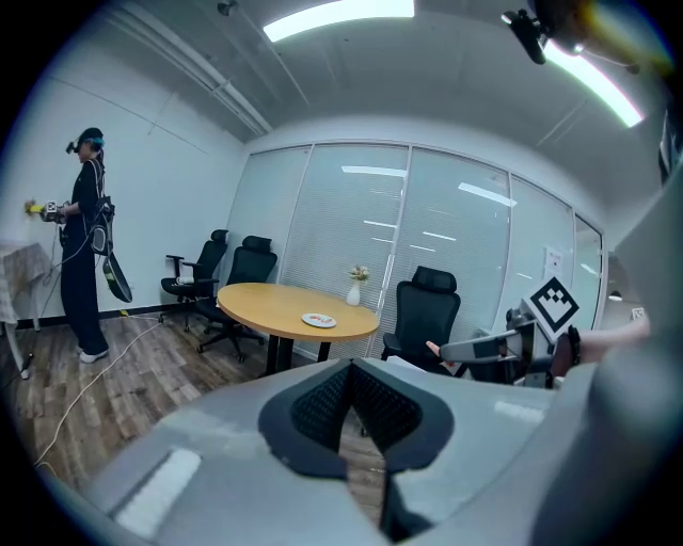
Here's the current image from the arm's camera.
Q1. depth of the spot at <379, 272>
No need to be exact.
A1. 138 centimeters

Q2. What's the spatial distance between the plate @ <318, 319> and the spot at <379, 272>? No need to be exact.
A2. 83 centimeters

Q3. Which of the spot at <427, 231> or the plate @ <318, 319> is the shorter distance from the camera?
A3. the plate @ <318, 319>

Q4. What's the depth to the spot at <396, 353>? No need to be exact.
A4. 74 centimeters

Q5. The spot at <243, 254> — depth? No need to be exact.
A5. 159 centimeters

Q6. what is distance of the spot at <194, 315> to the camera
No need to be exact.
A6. 159 centimeters

